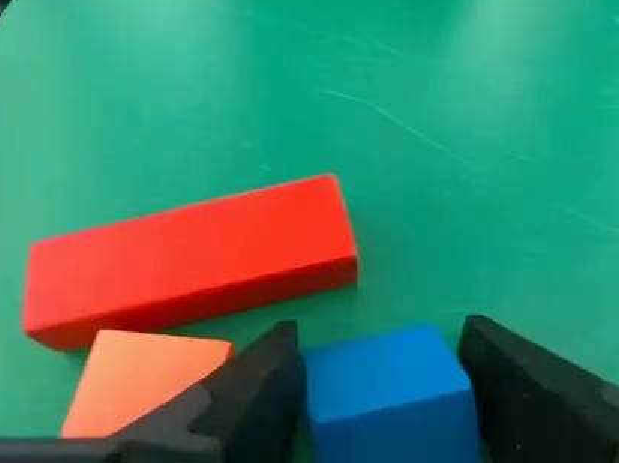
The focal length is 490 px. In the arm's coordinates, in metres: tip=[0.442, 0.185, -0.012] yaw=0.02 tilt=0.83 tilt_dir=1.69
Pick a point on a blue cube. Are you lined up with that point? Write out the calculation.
Blue cube: at (385, 406)
Spot straight below the gripper: (380, 338)
Error right in the image ≈ 0.001 m
Error up in the image ≈ -0.017 m
Image right, in the arm's axes = (cos(yaw), sin(yaw)) = (cos(0.02), sin(0.02)) = (1.000, 0.020)
Image up, in the arm's axes = (-sin(yaw), cos(yaw)) = (-0.020, 1.000)
Move = error right × image right + error up × image up = 0.001 × (1.000, 0.020) + (-0.017) × (-0.020, 1.000) = (0.001, -0.017) m
New position = tip + move = (0.442, 0.185) + (0.001, -0.017) = (0.443, 0.168) m
Distance to move = √(0.001² + (-0.017)²) = 0.017 m
Lined up (within 0.02 m)? 0.017 < 0.02, so yes
